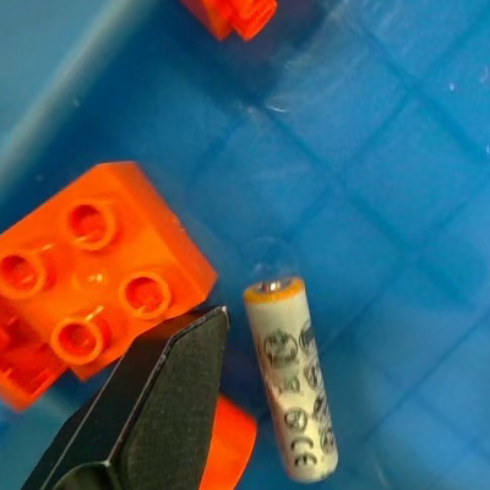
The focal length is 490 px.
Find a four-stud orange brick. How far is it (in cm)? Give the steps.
Position in the image: (80, 283)
Endpoints: (16, 223), (111, 362)
Apparent size = √((111 - 16)² + (362 - 223)²) = 168 px
Actual size ≈ 3.0 cm
Distance = focal length × actual size / apparent size = 490 × 3.0 / 168 = 8.8 cm
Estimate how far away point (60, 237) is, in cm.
8.6
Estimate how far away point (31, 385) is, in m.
0.091
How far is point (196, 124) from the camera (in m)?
0.103
